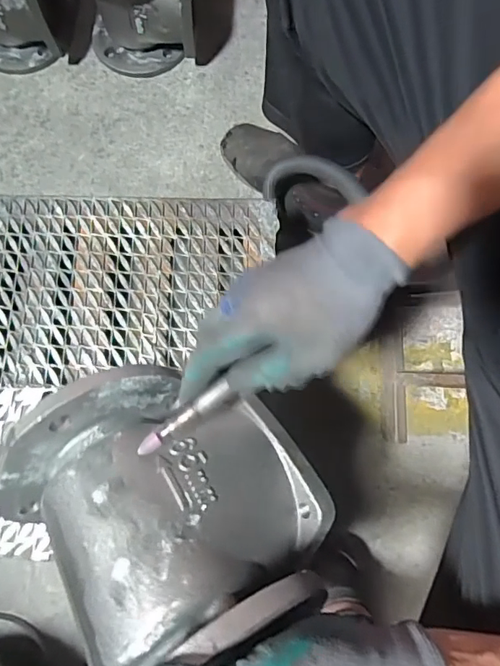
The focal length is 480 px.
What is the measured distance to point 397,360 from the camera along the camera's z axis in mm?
722

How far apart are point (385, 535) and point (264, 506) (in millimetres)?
420

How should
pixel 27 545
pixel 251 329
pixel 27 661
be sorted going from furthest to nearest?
pixel 27 661 → pixel 27 545 → pixel 251 329

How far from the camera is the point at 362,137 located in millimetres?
530

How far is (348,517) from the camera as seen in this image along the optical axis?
703mm

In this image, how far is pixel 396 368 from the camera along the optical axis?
0.715 meters

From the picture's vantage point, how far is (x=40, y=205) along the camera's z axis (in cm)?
54.0

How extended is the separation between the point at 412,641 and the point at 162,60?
2.649 feet

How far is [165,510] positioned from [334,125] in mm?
418

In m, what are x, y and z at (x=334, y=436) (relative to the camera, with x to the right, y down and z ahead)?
(0.119, 0.143, 0.719)

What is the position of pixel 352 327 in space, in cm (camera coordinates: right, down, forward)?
(6.4, -0.5, 30.8)

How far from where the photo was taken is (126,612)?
0.961 ft

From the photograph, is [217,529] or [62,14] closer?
[217,529]

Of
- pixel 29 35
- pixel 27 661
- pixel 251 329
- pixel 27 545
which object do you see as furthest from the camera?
pixel 29 35

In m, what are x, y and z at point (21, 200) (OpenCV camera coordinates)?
(-0.274, -0.159, 0.542)

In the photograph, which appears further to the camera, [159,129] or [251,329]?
[159,129]

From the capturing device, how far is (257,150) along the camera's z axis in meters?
0.699

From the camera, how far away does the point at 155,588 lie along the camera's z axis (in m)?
0.297

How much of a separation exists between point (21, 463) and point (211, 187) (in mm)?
520

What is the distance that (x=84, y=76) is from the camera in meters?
0.749

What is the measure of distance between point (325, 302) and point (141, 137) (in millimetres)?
586

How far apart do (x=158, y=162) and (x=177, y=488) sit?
0.568m

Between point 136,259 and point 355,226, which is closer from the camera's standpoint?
point 355,226
